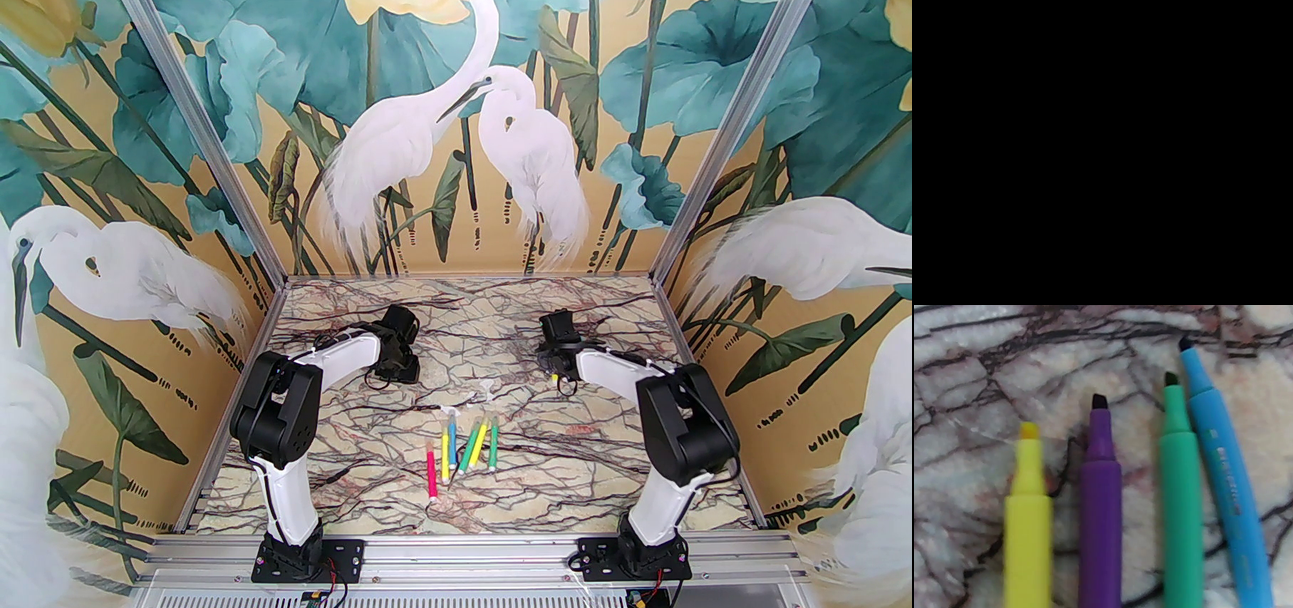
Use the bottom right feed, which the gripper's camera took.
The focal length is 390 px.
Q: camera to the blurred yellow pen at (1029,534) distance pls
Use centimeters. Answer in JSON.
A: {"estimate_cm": 12}
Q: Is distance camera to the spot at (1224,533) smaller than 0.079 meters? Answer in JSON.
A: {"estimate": false}
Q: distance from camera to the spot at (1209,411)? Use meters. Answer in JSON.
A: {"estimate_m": 0.15}
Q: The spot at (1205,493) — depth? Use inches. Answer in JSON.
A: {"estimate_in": 6}
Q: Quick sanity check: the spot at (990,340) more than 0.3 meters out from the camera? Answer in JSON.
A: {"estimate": false}
